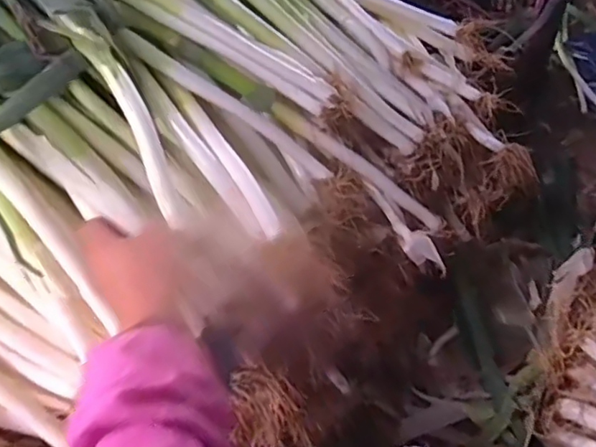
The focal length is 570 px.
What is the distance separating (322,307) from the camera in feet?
2.19

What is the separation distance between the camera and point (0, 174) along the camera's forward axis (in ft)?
2.04

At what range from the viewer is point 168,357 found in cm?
44.7

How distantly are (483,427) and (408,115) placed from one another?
0.47 m

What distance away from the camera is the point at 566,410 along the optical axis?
0.59 meters

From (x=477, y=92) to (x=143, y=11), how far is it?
482 mm

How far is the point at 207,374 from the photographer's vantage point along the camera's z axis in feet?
1.52

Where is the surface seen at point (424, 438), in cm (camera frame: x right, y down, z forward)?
(19.6, 32.2, 89.3)

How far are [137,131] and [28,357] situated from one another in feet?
0.84

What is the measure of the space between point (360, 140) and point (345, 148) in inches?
2.01

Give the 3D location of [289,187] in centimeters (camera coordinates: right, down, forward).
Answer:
(-0.9, -4.8, 74.6)

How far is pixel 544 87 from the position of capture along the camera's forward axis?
3.692 feet

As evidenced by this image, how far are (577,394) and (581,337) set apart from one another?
61 millimetres

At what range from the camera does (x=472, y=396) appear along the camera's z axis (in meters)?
0.88

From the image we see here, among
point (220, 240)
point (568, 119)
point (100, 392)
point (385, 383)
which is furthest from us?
point (568, 119)

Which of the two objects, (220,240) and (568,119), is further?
(568,119)

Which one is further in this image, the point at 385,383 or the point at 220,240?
the point at 385,383

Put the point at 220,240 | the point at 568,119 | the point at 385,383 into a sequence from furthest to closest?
the point at 568,119, the point at 385,383, the point at 220,240

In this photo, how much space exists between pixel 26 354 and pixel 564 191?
911 millimetres

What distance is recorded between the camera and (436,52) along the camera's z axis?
0.91 metres

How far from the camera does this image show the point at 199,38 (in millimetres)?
732

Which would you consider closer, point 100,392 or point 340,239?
point 100,392

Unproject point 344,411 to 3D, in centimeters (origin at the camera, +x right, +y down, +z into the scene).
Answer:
(6.7, 24.8, 80.2)
